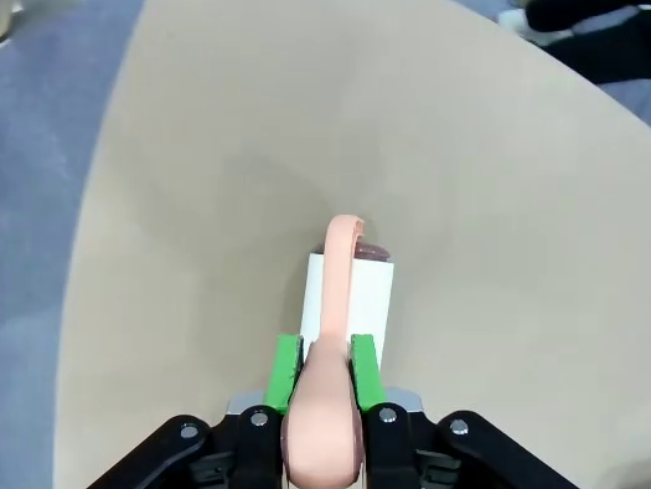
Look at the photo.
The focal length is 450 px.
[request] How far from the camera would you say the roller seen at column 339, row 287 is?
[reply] The roller seen at column 339, row 287 sits about 16.4 cm away.
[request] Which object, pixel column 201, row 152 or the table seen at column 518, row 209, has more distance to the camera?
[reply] The table seen at column 518, row 209 is the more distant one.
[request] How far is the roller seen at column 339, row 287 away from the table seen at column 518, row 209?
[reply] My estimate is 18.9 cm.
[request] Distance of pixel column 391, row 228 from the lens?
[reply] About 26.9 cm from the camera.
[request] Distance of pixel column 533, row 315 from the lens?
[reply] The depth is 30.7 cm.
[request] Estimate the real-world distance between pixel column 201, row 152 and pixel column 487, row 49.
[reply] 20.6 cm or so.
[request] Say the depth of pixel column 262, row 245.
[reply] Somewhere near 25.0 cm.
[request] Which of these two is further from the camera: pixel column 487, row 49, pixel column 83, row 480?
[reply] Pixel column 487, row 49, it's more distant.
